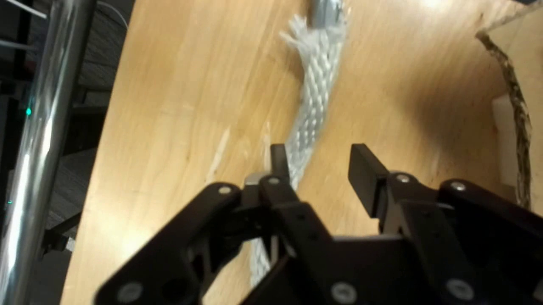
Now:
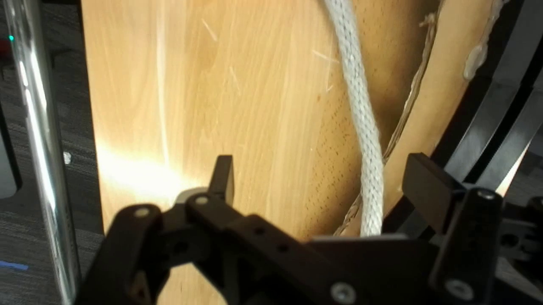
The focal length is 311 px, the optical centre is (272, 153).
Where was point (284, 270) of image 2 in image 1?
on the gripper
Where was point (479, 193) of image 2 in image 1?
on the gripper
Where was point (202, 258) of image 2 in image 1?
on the gripper
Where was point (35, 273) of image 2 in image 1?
out of view
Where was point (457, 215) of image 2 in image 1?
on the gripper
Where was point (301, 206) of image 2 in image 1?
out of view
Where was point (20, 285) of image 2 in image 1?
out of view
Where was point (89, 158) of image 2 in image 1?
hidden
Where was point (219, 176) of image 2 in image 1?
on the gripper
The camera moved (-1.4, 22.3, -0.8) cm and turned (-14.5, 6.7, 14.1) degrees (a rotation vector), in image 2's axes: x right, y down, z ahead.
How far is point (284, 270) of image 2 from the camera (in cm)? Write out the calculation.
Match in image 1: it moves with the camera, so can't triangulate
Depth ≈ 7.3 cm
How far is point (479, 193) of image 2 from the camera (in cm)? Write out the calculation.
Match in image 1: it moves with the camera, so can't triangulate
Depth ≈ 11.6 cm
